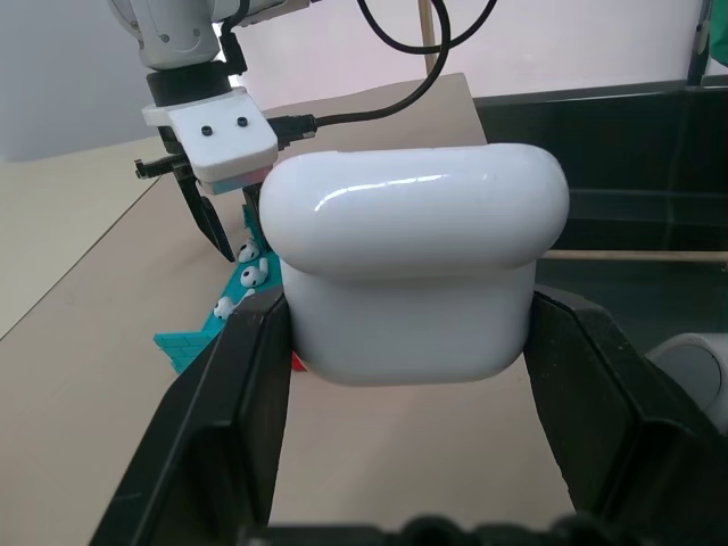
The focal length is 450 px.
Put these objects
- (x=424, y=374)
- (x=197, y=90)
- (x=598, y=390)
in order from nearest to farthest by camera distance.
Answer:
(x=598, y=390)
(x=424, y=374)
(x=197, y=90)

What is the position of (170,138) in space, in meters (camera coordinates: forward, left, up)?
(0.270, 0.117, 0.083)

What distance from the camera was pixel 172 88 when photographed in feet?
0.844

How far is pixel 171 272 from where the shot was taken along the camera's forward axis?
13.78 inches

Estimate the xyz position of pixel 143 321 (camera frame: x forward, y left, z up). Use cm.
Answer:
(30.4, 14.9, -3.1)

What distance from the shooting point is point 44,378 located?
0.909 ft

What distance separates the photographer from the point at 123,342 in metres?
0.290

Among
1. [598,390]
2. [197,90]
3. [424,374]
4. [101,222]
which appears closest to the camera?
[598,390]

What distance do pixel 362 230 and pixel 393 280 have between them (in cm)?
1.6

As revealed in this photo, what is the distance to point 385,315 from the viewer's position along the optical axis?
8.5 centimetres

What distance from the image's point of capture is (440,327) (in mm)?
85

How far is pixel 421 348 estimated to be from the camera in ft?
0.287

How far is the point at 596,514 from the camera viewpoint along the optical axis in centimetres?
6.7

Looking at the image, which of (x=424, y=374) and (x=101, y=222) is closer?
(x=424, y=374)

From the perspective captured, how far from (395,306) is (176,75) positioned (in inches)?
9.40

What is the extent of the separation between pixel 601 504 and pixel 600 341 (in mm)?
24

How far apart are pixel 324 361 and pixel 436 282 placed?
1.08 inches

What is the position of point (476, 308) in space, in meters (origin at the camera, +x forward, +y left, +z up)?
(0.084, -0.021, -0.006)

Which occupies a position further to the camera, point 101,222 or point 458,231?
point 101,222

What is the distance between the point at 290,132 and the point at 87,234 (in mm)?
298

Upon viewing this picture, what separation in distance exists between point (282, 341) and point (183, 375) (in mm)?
22

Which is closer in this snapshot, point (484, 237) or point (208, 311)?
point (484, 237)

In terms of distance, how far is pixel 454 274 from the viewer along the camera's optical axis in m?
0.075
